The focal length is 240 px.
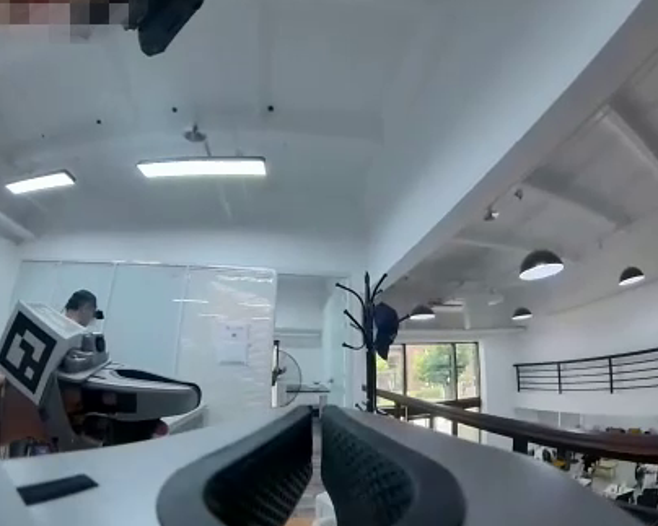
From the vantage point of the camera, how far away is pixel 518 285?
533.1cm

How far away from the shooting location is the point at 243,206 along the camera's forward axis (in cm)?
309.7

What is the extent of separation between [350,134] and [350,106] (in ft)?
1.054

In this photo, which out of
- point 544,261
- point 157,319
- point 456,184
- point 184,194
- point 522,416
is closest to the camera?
point 456,184

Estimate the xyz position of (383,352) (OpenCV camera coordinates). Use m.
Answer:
(0.252, 0.406, 1.059)

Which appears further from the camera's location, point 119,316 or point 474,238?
point 474,238

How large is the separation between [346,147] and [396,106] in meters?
0.703

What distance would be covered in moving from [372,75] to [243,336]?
293.2 centimetres

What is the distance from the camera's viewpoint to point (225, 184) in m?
2.773

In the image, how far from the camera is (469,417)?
1.070m

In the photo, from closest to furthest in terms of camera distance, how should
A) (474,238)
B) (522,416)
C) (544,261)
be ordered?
1. (544,261)
2. (474,238)
3. (522,416)

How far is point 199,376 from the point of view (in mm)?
2276

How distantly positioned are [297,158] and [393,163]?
1.122 meters

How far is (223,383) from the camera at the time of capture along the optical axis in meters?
2.307

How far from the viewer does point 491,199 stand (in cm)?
123.1

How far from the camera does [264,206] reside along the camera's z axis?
3.174 meters

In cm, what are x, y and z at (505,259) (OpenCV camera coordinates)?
(388.0, -14.7, 477.4)

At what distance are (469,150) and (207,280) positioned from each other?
9.125 ft

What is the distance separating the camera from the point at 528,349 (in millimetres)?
5274

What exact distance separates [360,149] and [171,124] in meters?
2.118

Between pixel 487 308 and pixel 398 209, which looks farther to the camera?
pixel 487 308

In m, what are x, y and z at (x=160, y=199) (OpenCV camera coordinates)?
(-2.297, -0.921, 2.957)

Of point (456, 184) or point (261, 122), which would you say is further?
point (261, 122)
